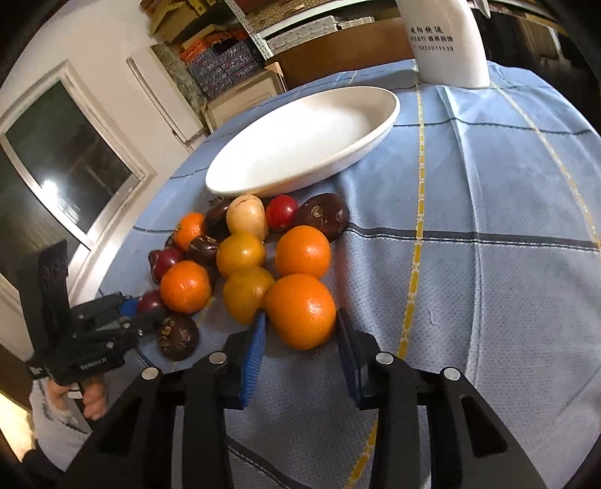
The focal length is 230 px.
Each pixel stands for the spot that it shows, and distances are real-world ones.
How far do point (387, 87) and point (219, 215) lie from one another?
37.6cm

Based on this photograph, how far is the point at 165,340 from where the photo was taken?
0.495ft

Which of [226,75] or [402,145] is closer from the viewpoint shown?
[402,145]

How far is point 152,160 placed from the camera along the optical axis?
44.28 inches

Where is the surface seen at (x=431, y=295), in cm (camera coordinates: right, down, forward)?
(7.1, 2.1, 11.1)

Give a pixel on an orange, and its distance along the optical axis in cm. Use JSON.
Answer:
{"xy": [300, 310], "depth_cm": 10.8}

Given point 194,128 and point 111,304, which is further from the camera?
point 194,128

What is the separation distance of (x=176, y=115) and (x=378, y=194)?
1604 mm

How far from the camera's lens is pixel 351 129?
0.804 feet

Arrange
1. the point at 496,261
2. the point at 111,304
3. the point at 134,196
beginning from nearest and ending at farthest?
the point at 496,261
the point at 111,304
the point at 134,196

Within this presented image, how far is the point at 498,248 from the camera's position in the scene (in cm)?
10.3

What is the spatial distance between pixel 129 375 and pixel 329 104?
1.494 feet

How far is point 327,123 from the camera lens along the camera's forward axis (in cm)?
28.3

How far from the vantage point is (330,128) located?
26.8 cm

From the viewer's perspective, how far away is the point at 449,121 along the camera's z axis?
189 mm

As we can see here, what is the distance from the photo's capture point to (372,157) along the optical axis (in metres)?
0.206

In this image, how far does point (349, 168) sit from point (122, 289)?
1.281ft

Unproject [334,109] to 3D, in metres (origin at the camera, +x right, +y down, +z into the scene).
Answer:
(0.048, -0.223, 0.299)
